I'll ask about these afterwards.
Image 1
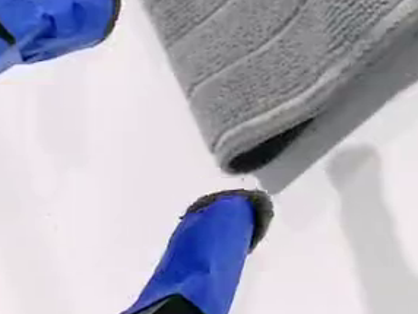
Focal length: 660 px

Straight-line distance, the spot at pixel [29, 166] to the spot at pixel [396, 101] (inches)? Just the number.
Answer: 8.1
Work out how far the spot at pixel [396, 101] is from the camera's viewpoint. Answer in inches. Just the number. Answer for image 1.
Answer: 7.9
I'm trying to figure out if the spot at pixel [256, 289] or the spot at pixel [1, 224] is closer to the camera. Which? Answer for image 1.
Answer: spot at pixel [256, 289]
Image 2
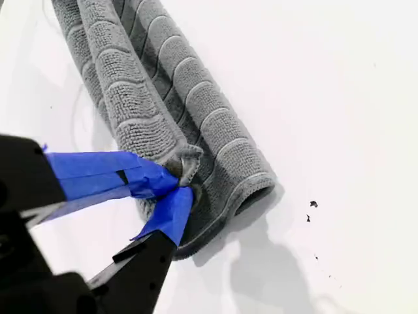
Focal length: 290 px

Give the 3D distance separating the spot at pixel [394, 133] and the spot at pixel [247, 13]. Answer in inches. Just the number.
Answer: 4.5
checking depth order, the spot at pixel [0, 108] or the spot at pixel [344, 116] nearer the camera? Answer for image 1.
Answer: spot at pixel [344, 116]
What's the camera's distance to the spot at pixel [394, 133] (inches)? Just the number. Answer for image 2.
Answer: 5.6
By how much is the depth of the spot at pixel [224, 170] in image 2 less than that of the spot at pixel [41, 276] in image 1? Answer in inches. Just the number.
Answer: 7.0
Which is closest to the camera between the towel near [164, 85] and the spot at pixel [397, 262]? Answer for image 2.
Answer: spot at pixel [397, 262]
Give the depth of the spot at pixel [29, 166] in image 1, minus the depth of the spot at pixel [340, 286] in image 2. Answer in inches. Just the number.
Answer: 7.4
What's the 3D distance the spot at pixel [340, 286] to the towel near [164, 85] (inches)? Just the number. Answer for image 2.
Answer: 6.4
